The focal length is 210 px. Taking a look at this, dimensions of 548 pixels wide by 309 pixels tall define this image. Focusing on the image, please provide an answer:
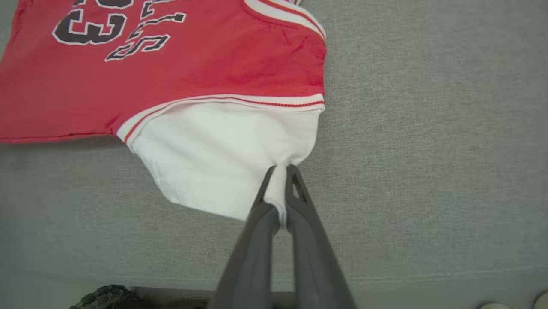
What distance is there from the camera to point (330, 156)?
0.179 meters

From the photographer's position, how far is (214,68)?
0.582 feet

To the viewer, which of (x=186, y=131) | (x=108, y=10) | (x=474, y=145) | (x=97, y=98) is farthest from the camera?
(x=108, y=10)

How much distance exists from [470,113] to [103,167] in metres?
0.336

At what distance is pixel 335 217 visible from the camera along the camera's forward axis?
17.5 centimetres

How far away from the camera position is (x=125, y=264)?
0.641 feet

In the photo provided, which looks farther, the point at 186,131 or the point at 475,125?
the point at 475,125

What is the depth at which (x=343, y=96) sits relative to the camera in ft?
0.605

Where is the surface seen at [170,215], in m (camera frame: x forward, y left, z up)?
(0.191, 0.094, -0.056)

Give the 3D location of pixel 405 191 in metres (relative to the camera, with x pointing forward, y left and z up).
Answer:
(0.170, -0.106, -0.031)

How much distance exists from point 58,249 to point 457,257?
0.370 metres

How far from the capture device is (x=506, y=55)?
17.6 centimetres

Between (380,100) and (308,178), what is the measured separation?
0.091 meters

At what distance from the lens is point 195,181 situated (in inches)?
5.71

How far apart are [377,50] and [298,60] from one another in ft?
0.249

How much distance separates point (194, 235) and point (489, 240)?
0.788ft

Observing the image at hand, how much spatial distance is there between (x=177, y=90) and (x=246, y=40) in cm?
7.2

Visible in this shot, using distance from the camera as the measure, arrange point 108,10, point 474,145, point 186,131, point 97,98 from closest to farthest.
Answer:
point 186,131
point 474,145
point 97,98
point 108,10

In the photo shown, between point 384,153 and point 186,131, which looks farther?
point 384,153

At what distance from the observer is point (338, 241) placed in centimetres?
17.4

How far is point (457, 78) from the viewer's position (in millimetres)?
176

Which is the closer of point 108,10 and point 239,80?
point 239,80

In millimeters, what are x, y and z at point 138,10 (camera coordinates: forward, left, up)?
(214, 141, 149)
